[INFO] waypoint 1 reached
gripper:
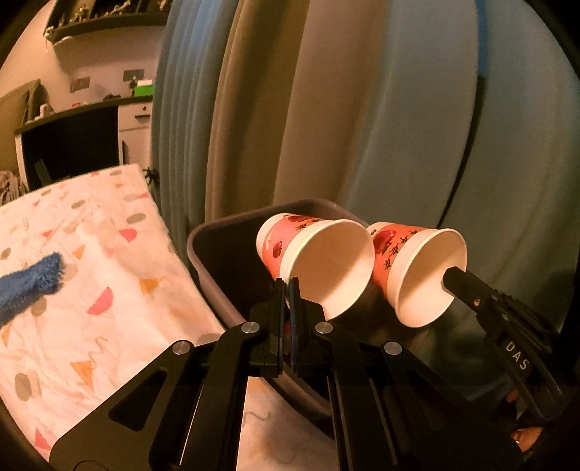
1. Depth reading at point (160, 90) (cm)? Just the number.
76.8
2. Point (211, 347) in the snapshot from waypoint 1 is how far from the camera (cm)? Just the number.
7.1
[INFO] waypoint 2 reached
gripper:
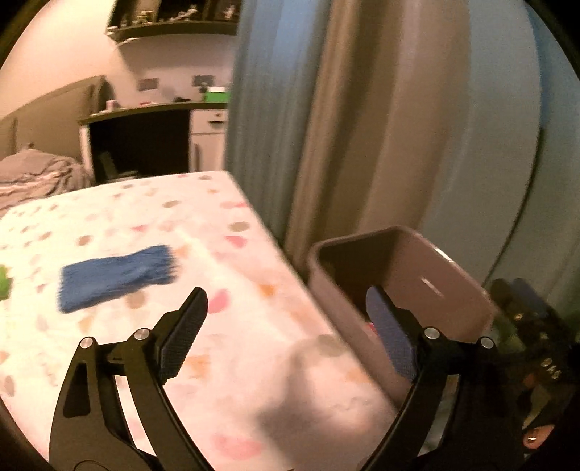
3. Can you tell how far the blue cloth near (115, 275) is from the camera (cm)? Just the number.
20.2
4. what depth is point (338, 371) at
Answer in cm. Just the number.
17.2
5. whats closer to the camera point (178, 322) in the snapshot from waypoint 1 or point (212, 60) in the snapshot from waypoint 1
point (178, 322) in the snapshot from waypoint 1
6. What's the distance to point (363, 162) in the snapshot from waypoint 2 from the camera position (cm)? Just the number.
39.3
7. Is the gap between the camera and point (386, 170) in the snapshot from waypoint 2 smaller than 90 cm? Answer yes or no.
yes
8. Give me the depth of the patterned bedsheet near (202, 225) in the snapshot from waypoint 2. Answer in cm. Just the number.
33.6
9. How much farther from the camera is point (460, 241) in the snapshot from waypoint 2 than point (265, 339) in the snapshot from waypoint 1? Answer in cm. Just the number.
19.6
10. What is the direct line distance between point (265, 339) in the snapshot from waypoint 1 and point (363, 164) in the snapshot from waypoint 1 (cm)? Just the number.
27.9
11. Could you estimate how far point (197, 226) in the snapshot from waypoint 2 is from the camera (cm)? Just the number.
33.1
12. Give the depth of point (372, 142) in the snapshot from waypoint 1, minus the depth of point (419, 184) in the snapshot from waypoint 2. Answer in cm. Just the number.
-5.2
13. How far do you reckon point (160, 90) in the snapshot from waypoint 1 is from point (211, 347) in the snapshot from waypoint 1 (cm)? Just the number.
116.0
